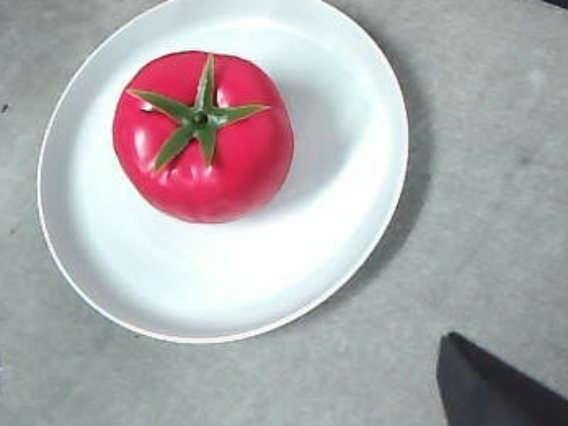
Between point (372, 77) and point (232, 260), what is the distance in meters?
0.11

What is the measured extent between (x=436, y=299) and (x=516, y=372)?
0.717ft

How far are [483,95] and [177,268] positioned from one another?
0.543ft

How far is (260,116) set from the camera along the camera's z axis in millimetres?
311

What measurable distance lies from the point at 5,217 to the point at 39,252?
0.03m

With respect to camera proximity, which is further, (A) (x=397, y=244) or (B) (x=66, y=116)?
(B) (x=66, y=116)

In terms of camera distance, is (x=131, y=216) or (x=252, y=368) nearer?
(x=252, y=368)

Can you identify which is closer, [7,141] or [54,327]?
[54,327]

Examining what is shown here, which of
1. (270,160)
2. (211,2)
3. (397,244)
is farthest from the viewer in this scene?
(211,2)

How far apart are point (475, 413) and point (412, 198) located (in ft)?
0.78

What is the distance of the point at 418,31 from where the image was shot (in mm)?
369

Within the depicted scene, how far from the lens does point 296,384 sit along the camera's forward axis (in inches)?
12.89

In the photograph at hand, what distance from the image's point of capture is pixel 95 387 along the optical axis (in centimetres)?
34.6

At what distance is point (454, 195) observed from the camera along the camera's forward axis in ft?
1.11

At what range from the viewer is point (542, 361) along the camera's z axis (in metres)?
0.31

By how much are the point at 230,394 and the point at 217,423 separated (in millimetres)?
14

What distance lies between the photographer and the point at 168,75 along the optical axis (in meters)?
0.32

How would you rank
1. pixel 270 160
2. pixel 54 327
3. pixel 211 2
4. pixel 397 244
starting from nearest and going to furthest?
pixel 270 160 → pixel 397 244 → pixel 54 327 → pixel 211 2

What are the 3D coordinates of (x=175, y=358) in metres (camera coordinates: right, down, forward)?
(-0.051, 0.068, 0.343)

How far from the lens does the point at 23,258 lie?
0.38 meters

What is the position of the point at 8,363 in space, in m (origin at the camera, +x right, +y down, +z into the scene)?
(-0.137, 0.075, 0.359)

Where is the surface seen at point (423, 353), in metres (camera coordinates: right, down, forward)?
(0.058, 0.059, 0.321)

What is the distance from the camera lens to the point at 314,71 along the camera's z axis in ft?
1.21
